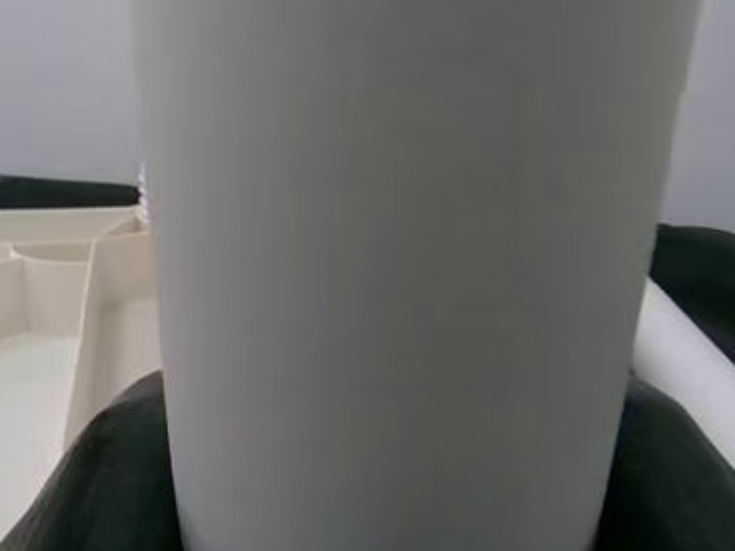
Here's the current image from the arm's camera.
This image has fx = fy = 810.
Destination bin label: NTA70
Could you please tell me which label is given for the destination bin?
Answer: NTA70
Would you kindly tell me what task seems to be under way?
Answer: Gripping or handling a pale object
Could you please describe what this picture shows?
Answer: A plain, pale grey tapered object fills the middle of the view between two dark gripper fingers, with a cream compartmented tray on the left and a white surface behind.
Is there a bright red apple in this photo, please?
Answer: No, there isn't.
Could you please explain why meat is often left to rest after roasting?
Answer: Resting lets the juices settle back through the meat, so it stays moister when sliced.
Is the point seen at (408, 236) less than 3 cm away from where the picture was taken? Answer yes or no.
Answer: No
